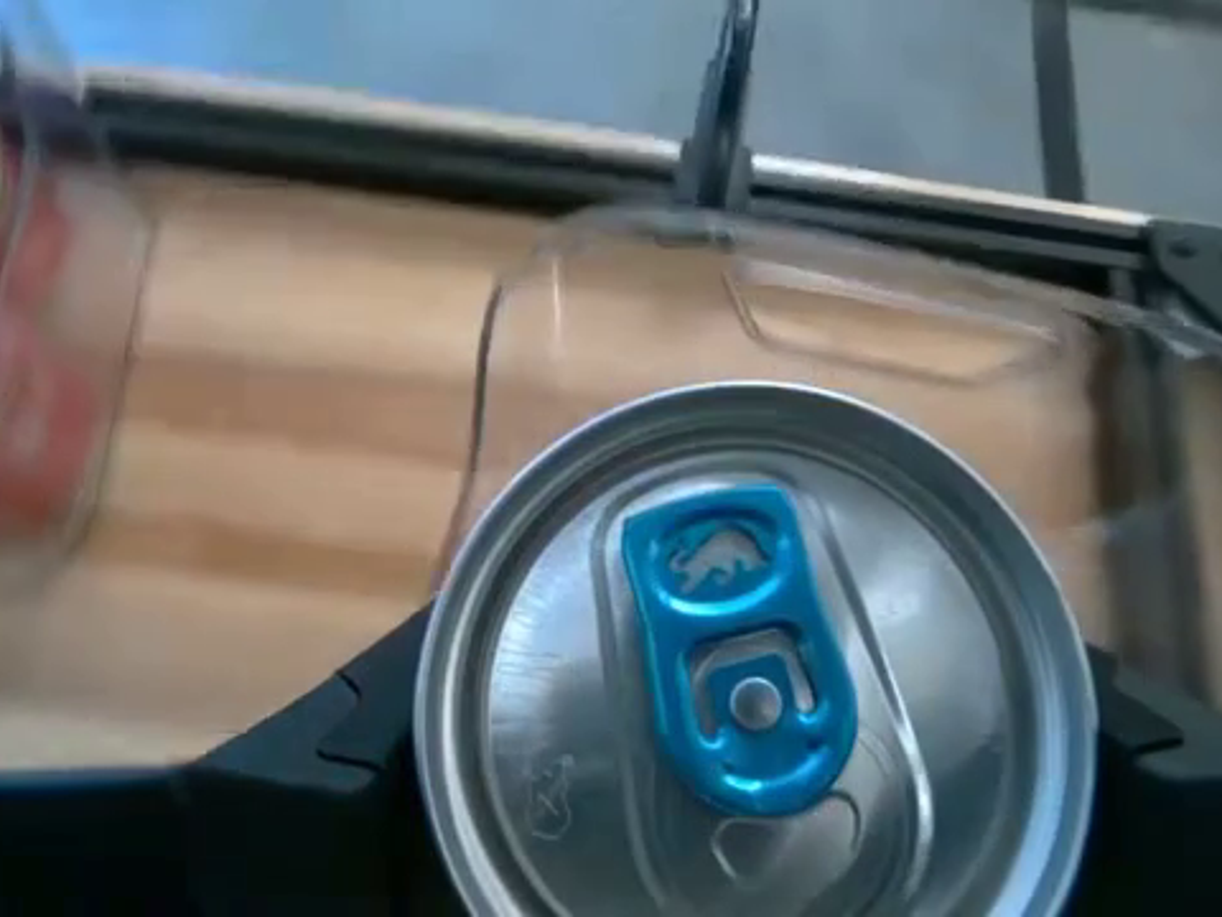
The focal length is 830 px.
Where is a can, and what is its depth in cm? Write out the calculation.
Position in the image: (757, 691)
Endpoints: (426, 646), (1083, 651)
Size in the image = sqrt((1083 - 426)^2 + (651 - 646)^2) = 657 px
Actual size: about 5.5 cm
Depth = focal length * actual size / size in the image = 830 * 5.5 / 657 = 6.9 cm
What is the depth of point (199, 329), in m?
0.270
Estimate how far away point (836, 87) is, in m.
1.460
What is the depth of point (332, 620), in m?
0.240
